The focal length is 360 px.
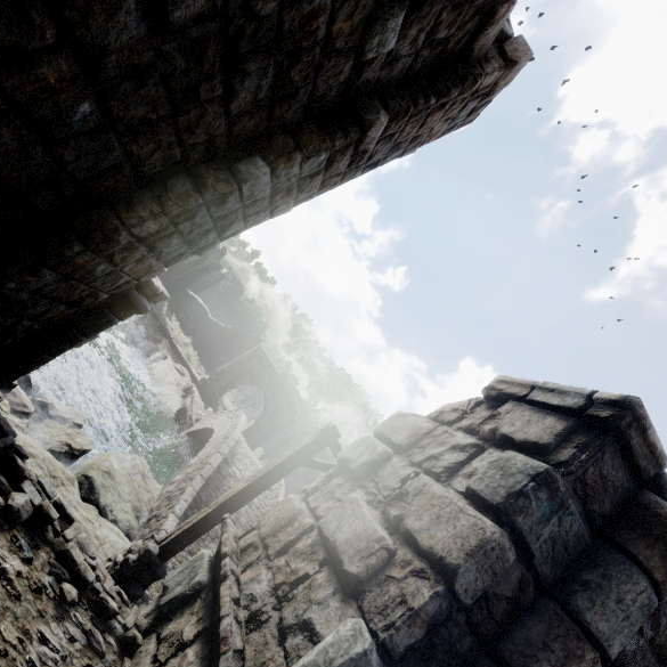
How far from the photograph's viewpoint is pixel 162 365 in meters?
26.4

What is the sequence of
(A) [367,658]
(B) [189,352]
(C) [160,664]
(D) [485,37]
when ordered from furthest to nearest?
1. (B) [189,352]
2. (D) [485,37]
3. (C) [160,664]
4. (A) [367,658]

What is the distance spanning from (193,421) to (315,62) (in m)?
24.2

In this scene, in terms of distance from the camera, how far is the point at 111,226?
10.1 ft

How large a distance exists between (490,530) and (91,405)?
1731cm

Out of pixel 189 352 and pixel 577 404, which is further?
pixel 189 352

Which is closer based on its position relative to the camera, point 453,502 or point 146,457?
point 453,502

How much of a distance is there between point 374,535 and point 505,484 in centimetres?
122

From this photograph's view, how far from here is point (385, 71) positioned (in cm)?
357

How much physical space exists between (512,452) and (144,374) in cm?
2480

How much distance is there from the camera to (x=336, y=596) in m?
2.98

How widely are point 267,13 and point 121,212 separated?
75.7 inches

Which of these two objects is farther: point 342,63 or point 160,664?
point 160,664

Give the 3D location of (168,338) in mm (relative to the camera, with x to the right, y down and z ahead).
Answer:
(-13786, 371, 30149)

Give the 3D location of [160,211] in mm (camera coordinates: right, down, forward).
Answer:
(-1543, -1083, 3202)

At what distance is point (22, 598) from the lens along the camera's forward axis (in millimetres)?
2990

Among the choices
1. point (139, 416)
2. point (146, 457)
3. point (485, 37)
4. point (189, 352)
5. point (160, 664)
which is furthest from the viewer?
point (189, 352)

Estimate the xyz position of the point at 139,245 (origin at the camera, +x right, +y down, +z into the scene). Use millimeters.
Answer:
(-1878, -849, 3488)

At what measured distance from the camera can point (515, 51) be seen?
435cm

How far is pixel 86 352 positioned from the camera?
18.5m

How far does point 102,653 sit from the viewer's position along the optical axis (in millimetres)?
3354

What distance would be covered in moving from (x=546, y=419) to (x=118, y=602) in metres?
4.71

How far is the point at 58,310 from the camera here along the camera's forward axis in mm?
3820
